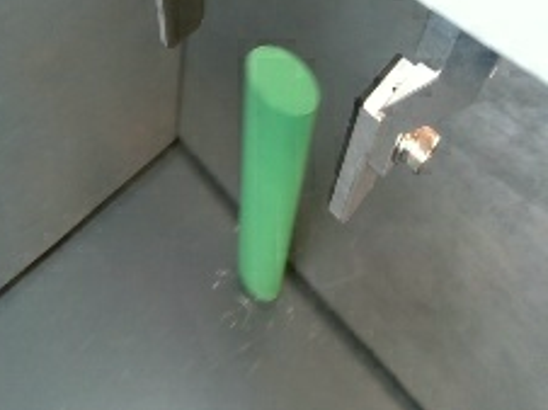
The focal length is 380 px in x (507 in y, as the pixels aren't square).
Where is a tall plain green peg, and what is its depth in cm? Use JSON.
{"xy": [275, 168], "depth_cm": 20.2}
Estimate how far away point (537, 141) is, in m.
0.23
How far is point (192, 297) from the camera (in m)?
0.29
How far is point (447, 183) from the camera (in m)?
0.25
